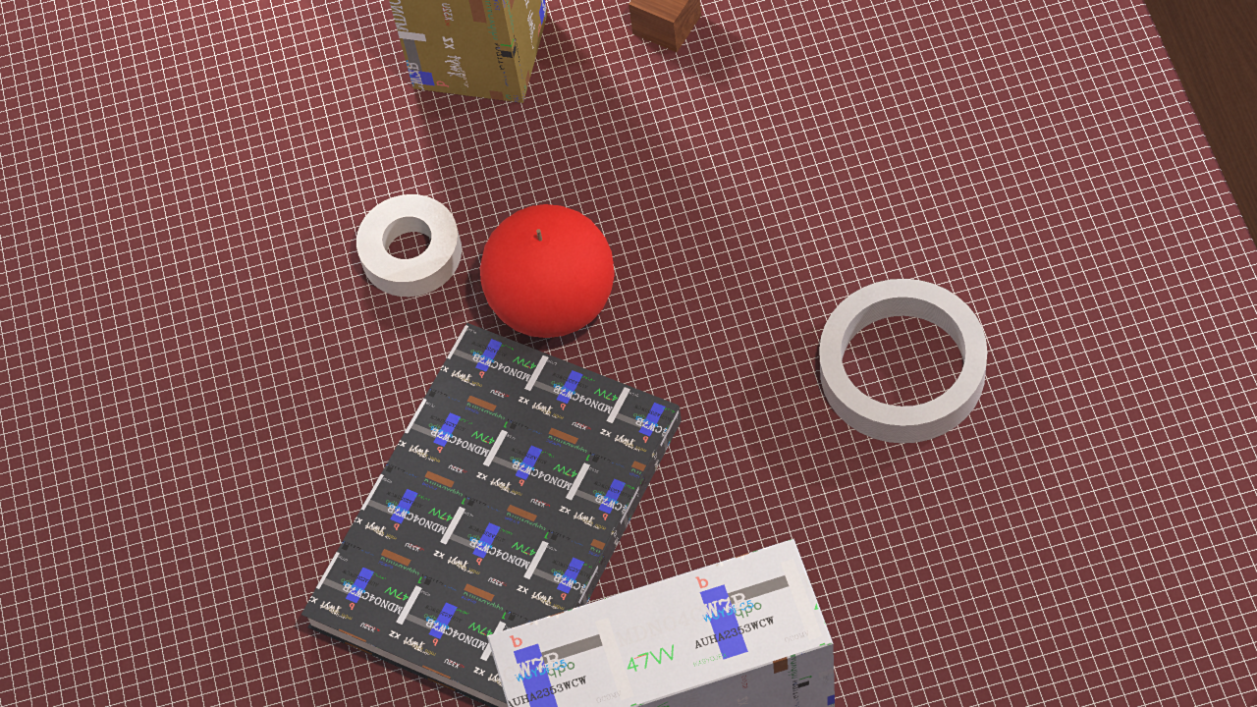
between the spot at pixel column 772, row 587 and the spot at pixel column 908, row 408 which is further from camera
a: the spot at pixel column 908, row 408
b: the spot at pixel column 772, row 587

a

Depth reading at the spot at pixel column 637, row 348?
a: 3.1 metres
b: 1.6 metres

b

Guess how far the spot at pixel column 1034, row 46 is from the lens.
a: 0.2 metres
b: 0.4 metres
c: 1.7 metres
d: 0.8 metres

c

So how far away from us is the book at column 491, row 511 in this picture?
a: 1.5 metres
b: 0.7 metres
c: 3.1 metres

a

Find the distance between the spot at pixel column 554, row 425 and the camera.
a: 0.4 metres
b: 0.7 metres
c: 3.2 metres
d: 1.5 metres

d

